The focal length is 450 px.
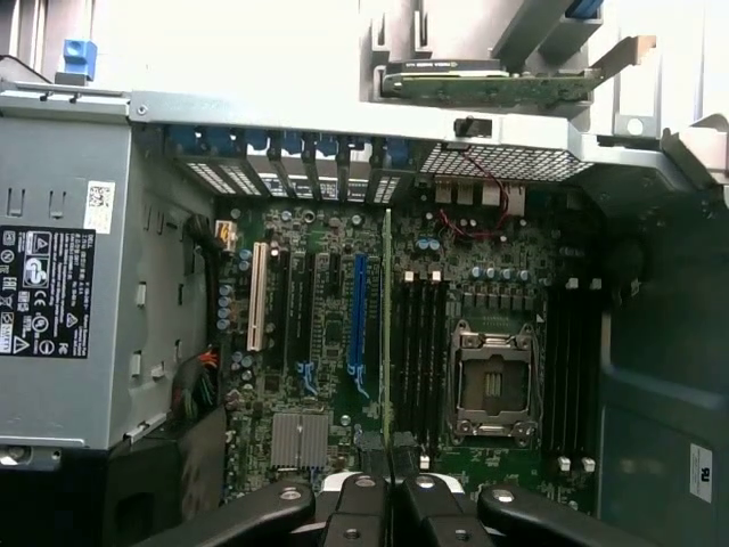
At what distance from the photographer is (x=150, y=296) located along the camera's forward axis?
10.40 inches

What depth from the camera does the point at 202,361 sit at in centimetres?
32.3

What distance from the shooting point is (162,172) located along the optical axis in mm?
266

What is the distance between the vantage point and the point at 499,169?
32.6cm

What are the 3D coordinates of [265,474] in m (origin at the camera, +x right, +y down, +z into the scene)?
(-0.080, 0.161, 0.366)

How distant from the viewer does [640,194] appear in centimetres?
28.6

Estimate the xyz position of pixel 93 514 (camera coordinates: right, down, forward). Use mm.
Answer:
(-133, 116, 218)

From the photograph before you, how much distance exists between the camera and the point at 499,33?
39.6 centimetres

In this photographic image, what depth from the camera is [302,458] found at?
36.0cm

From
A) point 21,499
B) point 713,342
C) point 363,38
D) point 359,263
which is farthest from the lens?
point 363,38

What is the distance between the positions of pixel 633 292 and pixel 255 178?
0.30 m

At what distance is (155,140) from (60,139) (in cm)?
4.6

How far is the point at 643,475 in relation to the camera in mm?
321

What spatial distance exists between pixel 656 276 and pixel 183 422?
0.34 m

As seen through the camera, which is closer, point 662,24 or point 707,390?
point 707,390

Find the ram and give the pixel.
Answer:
(387, 332)

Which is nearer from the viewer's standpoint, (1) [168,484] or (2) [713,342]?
(1) [168,484]

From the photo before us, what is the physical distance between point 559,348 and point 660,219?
0.422 ft
